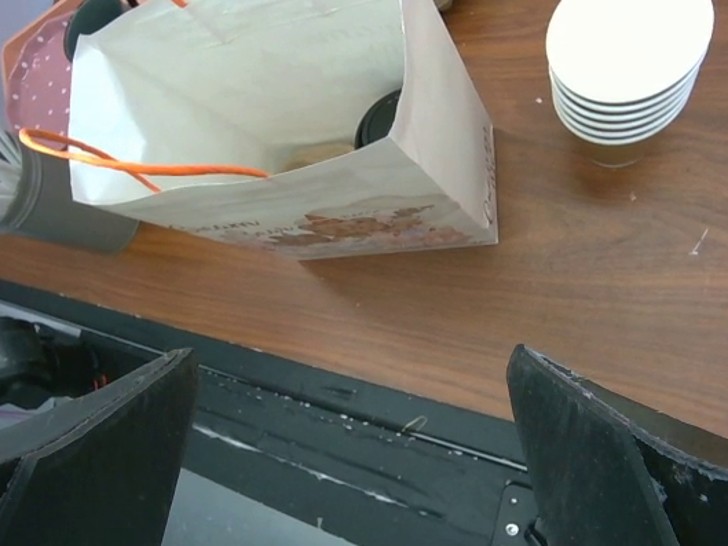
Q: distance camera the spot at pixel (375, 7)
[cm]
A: 32.3 cm from the camera.
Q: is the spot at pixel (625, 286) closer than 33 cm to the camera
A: No.
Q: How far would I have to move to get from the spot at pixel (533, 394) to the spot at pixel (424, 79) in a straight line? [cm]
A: 19.8 cm or so.
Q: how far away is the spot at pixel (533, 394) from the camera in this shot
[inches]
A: Roughly 5.2 in from the viewpoint.
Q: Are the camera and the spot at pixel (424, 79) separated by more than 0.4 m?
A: No.
